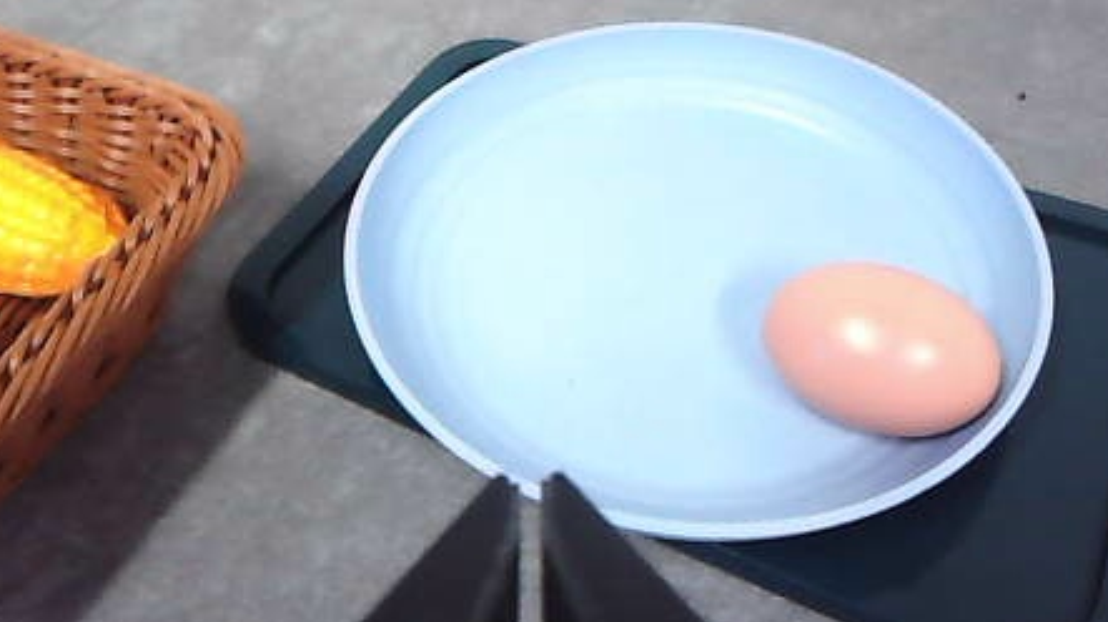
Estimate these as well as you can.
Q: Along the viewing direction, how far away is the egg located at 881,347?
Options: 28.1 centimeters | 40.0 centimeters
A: 28.1 centimeters
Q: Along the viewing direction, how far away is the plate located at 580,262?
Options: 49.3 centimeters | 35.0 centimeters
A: 35.0 centimeters
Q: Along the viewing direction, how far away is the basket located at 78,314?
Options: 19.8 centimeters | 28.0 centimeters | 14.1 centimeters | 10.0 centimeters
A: 28.0 centimeters
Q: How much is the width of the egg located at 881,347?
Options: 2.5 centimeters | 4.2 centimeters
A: 4.2 centimeters
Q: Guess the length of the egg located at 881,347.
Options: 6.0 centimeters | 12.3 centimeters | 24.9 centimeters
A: 6.0 centimeters
